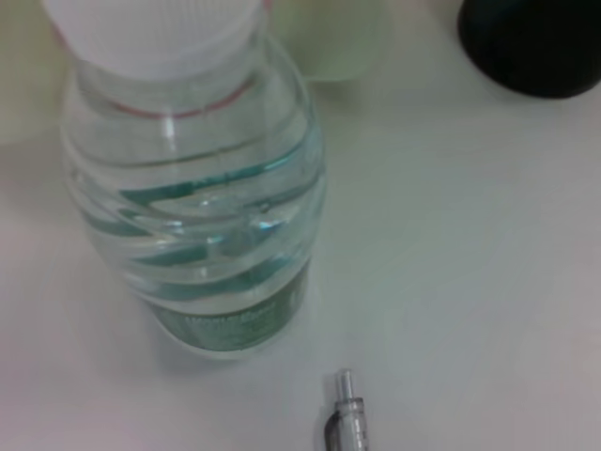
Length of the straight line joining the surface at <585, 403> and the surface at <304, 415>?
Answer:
4.3 inches
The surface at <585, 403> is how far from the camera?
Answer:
Looks like 8.9 inches.
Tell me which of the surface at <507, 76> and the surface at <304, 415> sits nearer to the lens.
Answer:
Closer: the surface at <304, 415>
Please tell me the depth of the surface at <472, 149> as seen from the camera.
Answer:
Depth: 10.5 inches.
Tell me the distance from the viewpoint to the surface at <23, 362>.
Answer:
The surface at <23, 362> sits about 8.9 inches away.
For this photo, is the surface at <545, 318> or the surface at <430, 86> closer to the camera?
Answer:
Going with the surface at <545, 318>.
